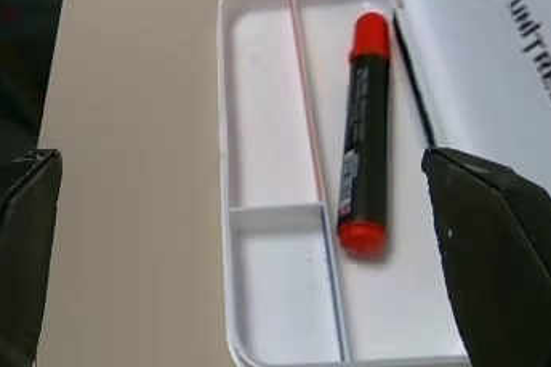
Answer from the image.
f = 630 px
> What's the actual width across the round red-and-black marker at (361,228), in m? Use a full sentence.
For the round red-and-black marker at (361,228), the width is 0.016 m.
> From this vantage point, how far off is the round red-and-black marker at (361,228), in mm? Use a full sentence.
Measured from the camera, the round red-and-black marker at (361,228) is 231 mm away.
